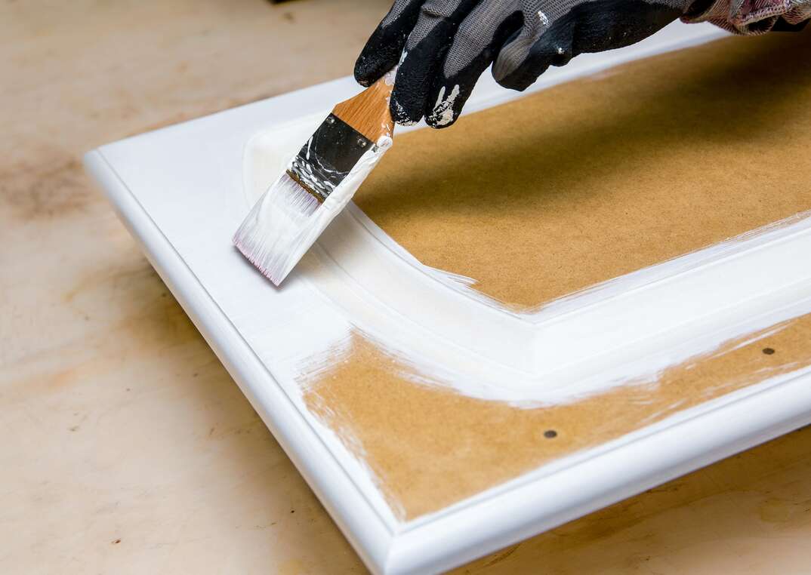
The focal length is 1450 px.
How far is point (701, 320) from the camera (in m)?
0.784
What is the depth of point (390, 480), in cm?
70.6
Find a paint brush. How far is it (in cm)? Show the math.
Pixel: (318, 182)
Edge pixels: (254, 264), (394, 72)
Size in the image = sqrt((394 - 254)^2 + (264 - 72)^2) = 238 px
Physical size ≈ 13.5 cm
Depth = focal length * physical size / size in the image = 1450 * 13.5 / 238 = 82.2 cm
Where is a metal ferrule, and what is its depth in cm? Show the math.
Pixel: (328, 156)
Edge pixels: (302, 186), (354, 129)
Size in the image = sqrt((354 - 302)^2 + (186 - 129)^2) = 77 px
Physical size ≈ 4.4 cm
Depth = focal length * physical size / size in the image = 1450 * 4.4 / 77 = 82.9 cm
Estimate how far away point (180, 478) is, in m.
0.860
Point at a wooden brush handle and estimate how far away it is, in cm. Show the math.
Pixel: (370, 109)
Edge pixels: (355, 129), (393, 75)
Size in the image = sqrt((393 - 355)^2 + (129 - 75)^2) = 66 px
Physical size ≈ 3.8 cm
Depth = focal length * physical size / size in the image = 1450 * 3.8 / 66 = 83.5 cm
